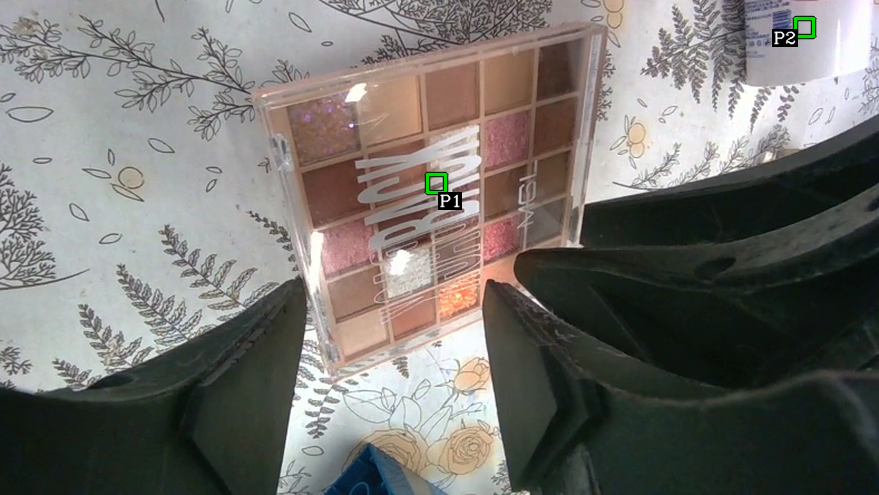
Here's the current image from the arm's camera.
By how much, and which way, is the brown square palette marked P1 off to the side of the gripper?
1.1 cm right

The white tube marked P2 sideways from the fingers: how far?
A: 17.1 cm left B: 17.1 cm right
B

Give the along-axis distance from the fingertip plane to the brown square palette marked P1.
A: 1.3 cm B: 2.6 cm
B

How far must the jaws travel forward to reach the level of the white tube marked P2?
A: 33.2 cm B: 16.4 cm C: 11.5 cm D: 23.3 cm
C

